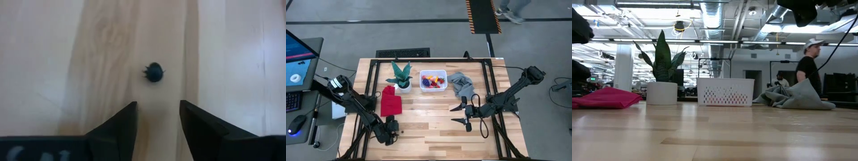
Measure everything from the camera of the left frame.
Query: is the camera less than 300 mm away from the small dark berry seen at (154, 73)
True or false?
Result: true
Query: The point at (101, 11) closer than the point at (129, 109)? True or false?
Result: false
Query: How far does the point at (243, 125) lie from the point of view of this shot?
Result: about 129 mm
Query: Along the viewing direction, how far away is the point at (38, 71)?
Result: about 100 mm
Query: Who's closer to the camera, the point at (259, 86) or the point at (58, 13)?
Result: the point at (58, 13)
